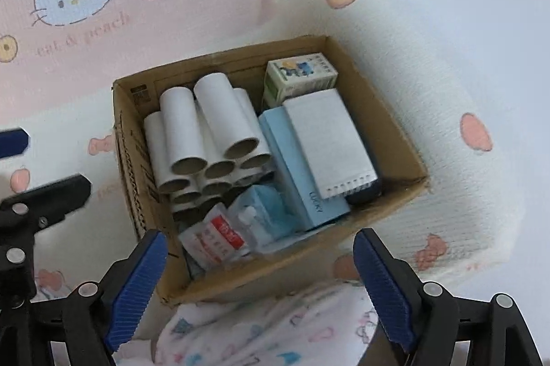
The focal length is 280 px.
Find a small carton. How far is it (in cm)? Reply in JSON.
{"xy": [301, 76], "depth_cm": 35.1}
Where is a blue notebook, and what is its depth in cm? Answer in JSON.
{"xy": [294, 167], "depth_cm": 33.2}
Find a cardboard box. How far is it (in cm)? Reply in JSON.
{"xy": [390, 121], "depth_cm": 31.2}
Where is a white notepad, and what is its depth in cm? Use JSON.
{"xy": [326, 139], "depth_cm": 33.5}
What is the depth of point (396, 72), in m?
0.31
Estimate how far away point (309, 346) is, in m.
0.26
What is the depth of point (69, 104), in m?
0.51
